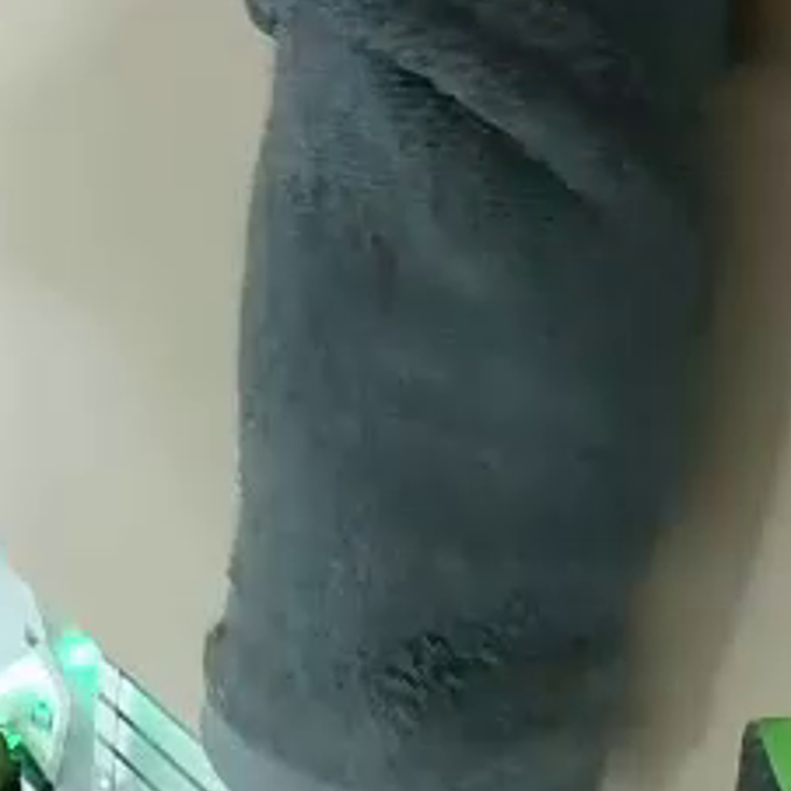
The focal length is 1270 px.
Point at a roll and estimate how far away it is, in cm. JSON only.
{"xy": [470, 327], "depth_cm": 18.8}
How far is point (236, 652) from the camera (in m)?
0.23
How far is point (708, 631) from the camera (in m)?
0.24
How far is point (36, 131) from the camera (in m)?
0.39
